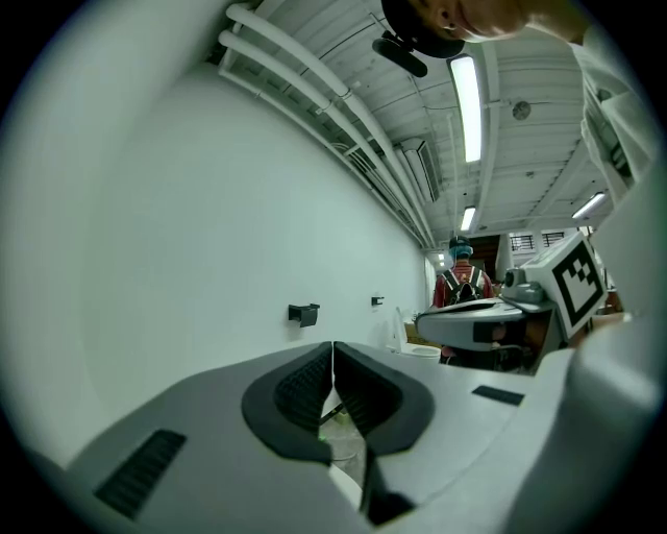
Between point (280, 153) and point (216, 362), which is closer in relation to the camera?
point (216, 362)

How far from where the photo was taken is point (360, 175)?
1.600 metres

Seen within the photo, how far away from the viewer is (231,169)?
2.216ft

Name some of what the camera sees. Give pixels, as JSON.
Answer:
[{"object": "person", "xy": [462, 282]}]

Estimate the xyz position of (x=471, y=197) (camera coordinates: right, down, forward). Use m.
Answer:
(2.566, -1.244, 2.170)

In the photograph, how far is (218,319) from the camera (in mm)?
608

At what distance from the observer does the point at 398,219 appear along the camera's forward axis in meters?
2.650

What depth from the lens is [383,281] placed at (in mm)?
2029

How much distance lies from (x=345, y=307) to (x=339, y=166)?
4.549 feet

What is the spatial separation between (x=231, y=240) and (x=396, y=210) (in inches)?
101.94

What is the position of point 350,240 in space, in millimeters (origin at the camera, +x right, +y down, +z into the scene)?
(188, -242, 1483)

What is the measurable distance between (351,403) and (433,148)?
236.3 cm

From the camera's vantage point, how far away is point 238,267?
2.307ft

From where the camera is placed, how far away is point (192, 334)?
20.08 inches

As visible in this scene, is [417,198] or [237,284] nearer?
[237,284]

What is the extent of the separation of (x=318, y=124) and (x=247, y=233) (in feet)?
4.527

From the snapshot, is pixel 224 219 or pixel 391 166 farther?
pixel 391 166

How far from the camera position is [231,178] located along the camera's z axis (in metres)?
0.679
